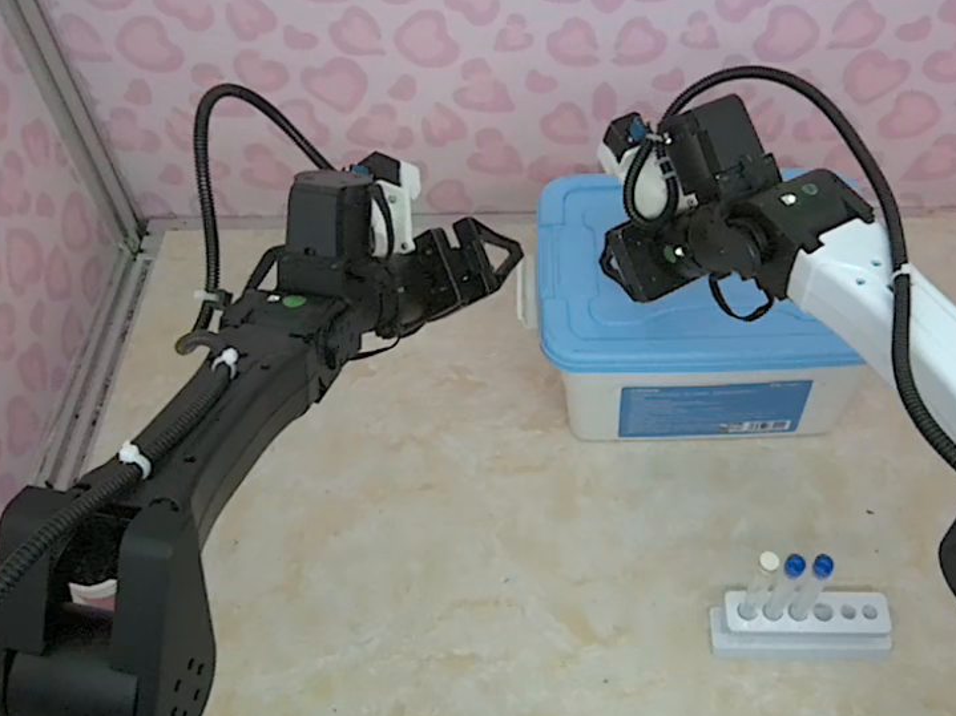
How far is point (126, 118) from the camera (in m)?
1.150
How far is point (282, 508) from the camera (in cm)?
98.5
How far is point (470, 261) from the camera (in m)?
0.803
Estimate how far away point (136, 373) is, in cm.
110.0
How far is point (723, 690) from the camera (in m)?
0.868
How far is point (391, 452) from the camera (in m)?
1.032
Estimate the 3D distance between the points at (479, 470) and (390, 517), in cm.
9.9
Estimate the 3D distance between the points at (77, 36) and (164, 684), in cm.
81.7
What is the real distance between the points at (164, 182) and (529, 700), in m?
0.764
